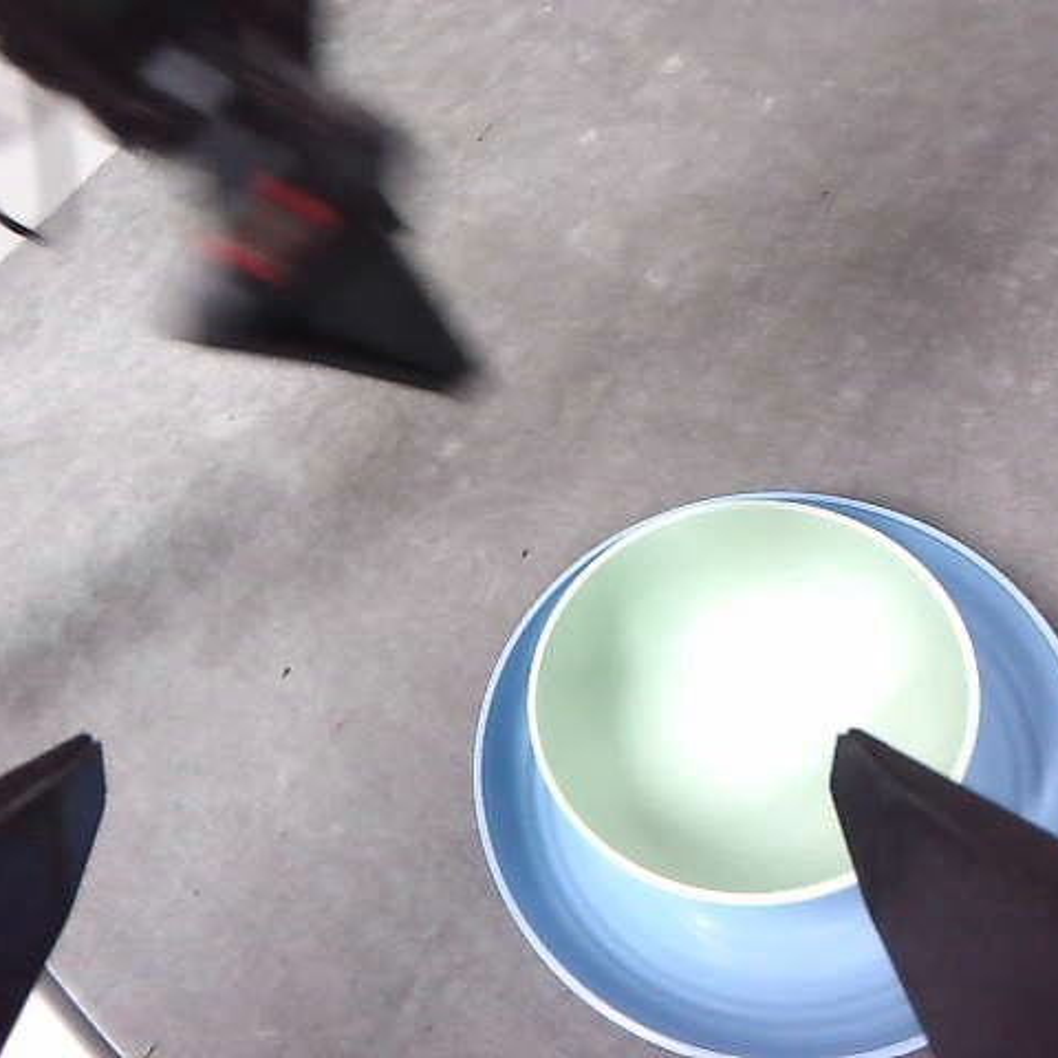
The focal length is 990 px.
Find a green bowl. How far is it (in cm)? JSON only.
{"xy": [746, 629], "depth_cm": 37.4}
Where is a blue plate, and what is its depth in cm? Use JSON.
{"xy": [702, 979], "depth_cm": 31.7}
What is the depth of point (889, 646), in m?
0.334
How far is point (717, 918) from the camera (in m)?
0.327
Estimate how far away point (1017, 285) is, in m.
0.427
